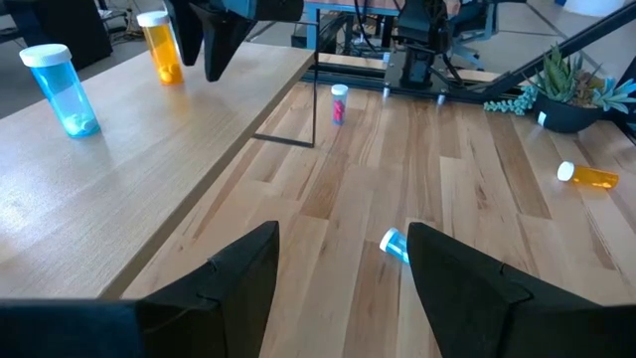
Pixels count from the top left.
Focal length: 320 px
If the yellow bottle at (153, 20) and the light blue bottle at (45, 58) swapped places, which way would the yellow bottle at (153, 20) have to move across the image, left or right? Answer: Left
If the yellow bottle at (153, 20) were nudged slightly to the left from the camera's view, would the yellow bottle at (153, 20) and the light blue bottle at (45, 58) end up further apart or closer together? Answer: Closer together
